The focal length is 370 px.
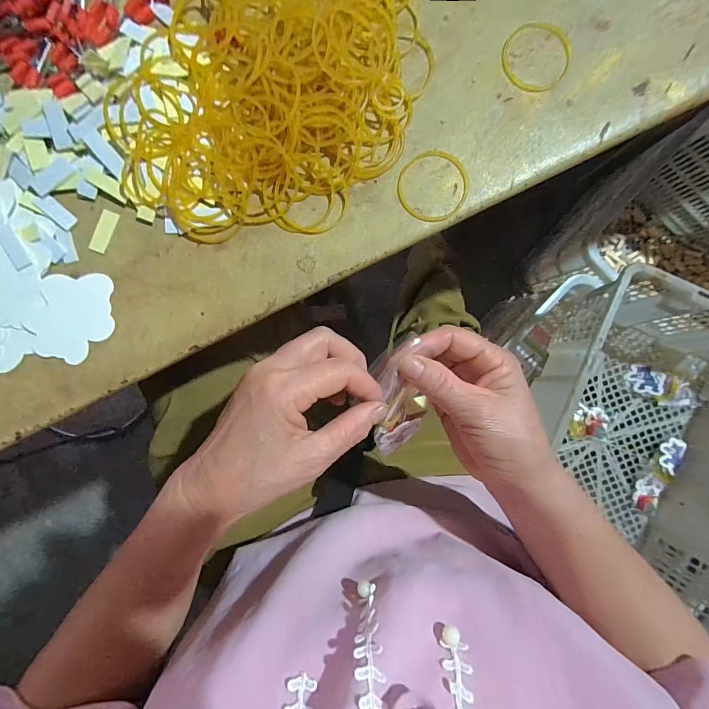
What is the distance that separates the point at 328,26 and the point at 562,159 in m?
0.18

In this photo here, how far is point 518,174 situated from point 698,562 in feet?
2.41

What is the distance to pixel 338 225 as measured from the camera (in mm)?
257

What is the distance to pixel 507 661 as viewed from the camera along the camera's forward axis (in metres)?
0.21

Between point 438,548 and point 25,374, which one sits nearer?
point 25,374

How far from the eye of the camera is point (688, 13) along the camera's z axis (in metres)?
0.26

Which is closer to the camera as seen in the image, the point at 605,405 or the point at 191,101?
the point at 191,101

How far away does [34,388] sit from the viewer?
0.25m

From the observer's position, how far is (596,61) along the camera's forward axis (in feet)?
0.85

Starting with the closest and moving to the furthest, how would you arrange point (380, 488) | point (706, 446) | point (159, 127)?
point (159, 127) < point (380, 488) < point (706, 446)

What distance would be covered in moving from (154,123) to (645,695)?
1.459 ft

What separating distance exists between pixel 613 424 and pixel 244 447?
73.5cm

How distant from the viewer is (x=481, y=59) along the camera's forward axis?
10.14 inches

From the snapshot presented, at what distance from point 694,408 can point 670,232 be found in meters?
0.53

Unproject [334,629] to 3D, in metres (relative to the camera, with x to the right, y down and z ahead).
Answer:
(-0.012, 0.169, 0.228)

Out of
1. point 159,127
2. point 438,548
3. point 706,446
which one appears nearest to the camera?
point 159,127

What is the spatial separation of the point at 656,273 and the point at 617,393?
0.26 meters

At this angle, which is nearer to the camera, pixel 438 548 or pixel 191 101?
pixel 191 101

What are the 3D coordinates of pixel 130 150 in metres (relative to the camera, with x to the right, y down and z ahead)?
(-0.147, -0.134, 0.243)

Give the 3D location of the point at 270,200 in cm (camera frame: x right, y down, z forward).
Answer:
(-5.7, -10.5, 25.3)

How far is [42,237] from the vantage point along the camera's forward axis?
0.807 feet

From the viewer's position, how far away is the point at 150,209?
24.8 centimetres

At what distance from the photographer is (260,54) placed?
0.774 feet
